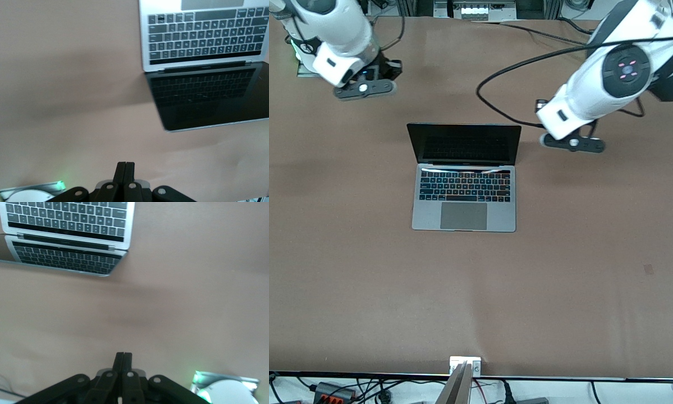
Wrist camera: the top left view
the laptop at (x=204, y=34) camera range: 394 millimetres
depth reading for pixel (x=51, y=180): 546 millimetres
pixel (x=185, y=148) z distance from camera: 545 millimetres
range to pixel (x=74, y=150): 503 millimetres
